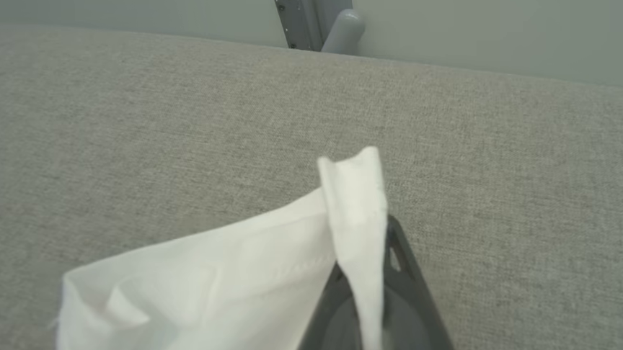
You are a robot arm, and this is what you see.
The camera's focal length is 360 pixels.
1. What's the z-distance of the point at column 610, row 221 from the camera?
11.5cm
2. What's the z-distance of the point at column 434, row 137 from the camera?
15.0cm
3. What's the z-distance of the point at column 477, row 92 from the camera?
16.7cm
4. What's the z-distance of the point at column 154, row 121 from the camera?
17.8cm
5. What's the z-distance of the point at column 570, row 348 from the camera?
9.7cm
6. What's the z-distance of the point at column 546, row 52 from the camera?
37.7cm
